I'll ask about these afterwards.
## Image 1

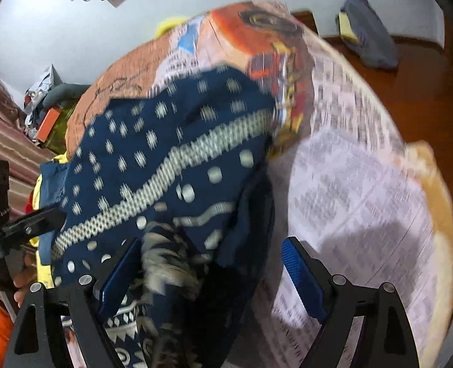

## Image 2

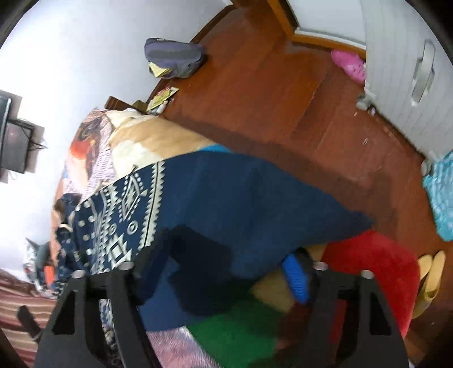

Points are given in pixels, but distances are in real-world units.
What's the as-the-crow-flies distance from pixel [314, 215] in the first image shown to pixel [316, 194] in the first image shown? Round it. 0.02 metres
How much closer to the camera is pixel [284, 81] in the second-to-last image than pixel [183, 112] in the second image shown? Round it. 0.78 metres
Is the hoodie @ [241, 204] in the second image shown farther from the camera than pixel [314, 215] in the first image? nope
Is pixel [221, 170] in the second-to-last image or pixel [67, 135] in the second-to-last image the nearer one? pixel [221, 170] in the second-to-last image
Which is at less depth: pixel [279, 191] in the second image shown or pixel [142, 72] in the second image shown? pixel [279, 191] in the second image shown
